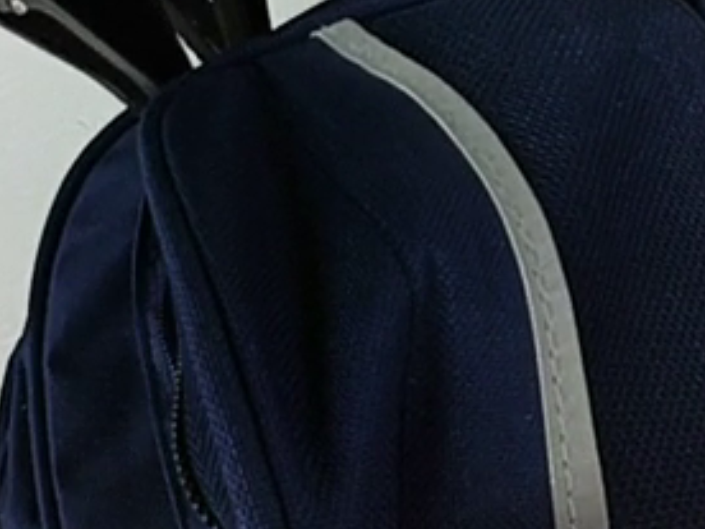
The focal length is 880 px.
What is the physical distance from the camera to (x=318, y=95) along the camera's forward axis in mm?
162

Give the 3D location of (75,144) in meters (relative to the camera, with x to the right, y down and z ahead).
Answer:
(-0.124, -0.052, 0.377)

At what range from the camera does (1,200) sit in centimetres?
38.1

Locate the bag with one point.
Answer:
(596, 371)

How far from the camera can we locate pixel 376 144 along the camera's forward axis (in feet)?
0.523

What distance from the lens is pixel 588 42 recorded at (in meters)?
0.196

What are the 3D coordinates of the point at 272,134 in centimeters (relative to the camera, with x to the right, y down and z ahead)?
(-1.4, -2.3, 15.3)

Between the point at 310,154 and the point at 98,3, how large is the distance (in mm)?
51

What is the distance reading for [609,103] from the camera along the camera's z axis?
0.193 m

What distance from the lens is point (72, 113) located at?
38.1 centimetres

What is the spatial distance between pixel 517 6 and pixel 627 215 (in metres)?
0.056

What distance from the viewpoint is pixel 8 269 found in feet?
1.222

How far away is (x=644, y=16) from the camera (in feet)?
0.677

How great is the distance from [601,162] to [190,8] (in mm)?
95
